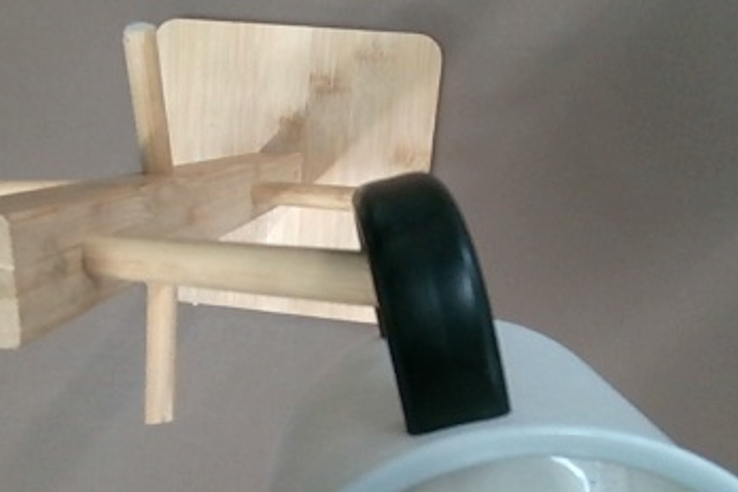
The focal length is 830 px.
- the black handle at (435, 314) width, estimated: 1.6 centimetres
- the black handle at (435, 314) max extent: 3.7 centimetres
